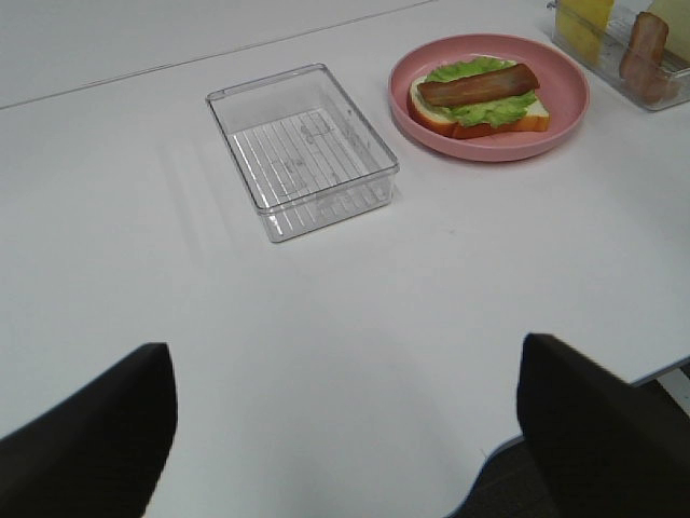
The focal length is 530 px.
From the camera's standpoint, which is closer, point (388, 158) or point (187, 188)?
point (388, 158)

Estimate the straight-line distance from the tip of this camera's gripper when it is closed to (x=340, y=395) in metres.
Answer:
0.27

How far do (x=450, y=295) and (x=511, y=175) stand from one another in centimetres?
16.0

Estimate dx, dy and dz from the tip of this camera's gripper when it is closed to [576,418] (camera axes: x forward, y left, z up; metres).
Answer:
(-0.025, -0.042, -0.001)

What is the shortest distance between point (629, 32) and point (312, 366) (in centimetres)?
58.7

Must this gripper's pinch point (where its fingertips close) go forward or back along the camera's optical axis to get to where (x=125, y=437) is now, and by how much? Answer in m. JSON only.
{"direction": "back", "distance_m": 0.026}

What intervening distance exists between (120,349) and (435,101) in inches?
14.77

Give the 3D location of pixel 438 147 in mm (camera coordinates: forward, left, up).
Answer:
(532, -95, 88)

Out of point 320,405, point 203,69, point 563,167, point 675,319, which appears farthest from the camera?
point 203,69

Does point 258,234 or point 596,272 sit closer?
point 596,272

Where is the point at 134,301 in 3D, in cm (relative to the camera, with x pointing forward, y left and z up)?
(44.0, 17.2, -5.4)

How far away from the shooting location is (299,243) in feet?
1.56

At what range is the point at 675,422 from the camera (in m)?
0.08

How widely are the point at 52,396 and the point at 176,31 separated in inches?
20.85

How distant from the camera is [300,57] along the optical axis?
68.3cm

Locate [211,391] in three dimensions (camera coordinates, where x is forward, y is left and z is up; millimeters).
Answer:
(384, 94, -112)

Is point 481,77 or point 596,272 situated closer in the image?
point 596,272

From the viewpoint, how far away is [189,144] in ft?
1.89

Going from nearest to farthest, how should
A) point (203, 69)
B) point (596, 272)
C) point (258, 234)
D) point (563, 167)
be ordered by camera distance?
point (596, 272)
point (258, 234)
point (563, 167)
point (203, 69)

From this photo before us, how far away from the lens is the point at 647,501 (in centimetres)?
7.5

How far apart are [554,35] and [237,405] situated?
58.3 centimetres

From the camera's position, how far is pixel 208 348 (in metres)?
0.41

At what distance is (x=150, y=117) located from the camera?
611 millimetres

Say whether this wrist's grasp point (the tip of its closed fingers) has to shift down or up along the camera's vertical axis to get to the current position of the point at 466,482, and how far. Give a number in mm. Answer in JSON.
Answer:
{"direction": "down", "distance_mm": 123}

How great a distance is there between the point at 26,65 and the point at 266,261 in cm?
48.1

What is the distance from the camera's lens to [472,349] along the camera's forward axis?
0.40 metres

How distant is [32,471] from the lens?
0.07m
